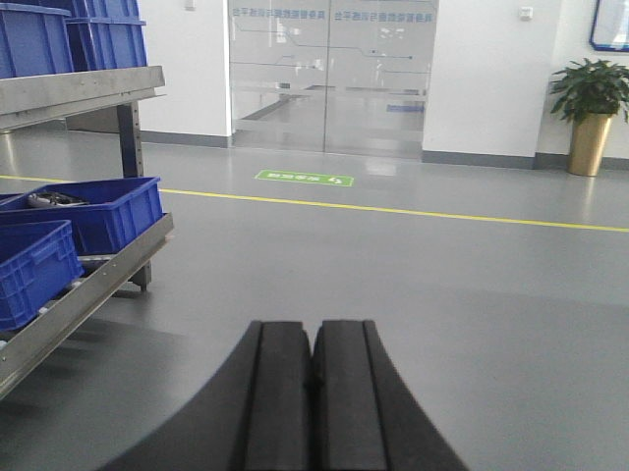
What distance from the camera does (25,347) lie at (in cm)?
110.5

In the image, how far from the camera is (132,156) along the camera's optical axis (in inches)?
74.57

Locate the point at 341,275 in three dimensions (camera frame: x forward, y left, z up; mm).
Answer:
(2233, -169, -286)

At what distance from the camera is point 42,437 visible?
50.94 inches

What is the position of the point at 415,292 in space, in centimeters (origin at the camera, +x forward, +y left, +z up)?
(209.5, -47.4, -34.3)

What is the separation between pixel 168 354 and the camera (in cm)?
164.2

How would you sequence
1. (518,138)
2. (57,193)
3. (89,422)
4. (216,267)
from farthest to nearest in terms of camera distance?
(518,138) > (216,267) > (57,193) > (89,422)

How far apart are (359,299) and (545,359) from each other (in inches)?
27.64

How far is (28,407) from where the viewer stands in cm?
139.8

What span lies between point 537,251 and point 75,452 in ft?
7.33

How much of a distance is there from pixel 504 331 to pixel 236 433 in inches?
76.71

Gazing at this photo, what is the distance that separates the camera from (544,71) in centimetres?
402.5

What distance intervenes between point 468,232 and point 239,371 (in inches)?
111.39

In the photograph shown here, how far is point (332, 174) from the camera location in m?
3.90

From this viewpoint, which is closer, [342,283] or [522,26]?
[342,283]

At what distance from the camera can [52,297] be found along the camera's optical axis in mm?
1263

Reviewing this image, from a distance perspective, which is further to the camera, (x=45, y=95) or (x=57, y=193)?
(x=57, y=193)

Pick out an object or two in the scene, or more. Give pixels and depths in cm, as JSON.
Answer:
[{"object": "metal rack", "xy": [94, 285], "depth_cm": 138.5}]
